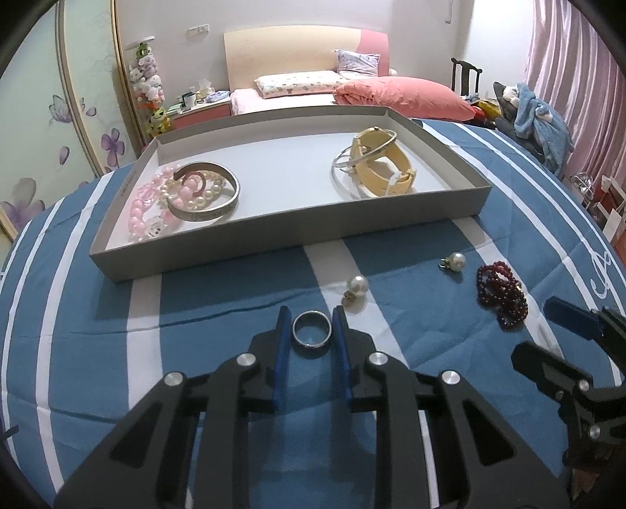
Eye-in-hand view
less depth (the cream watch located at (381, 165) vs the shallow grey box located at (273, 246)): the shallow grey box
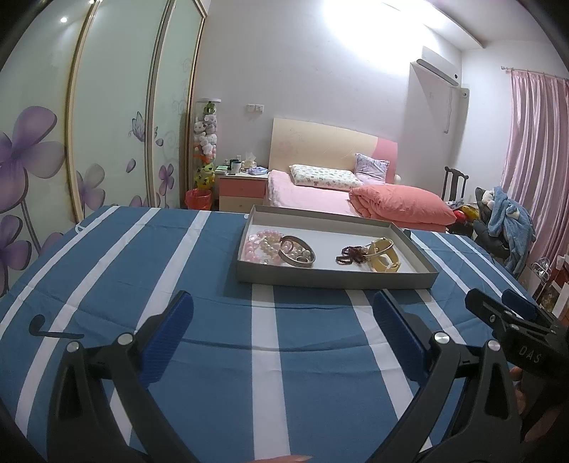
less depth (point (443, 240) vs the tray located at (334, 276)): the tray located at (334, 276)
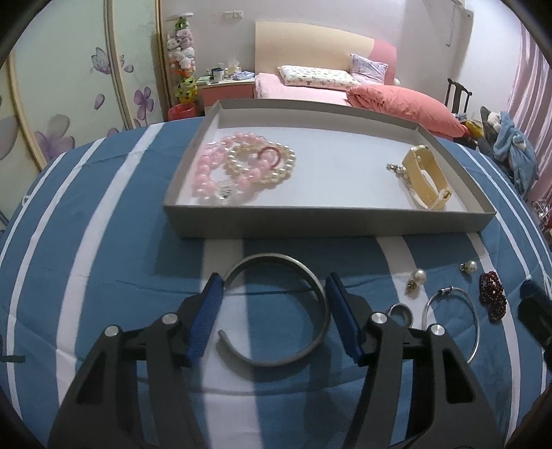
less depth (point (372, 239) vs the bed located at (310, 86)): point (372, 239)
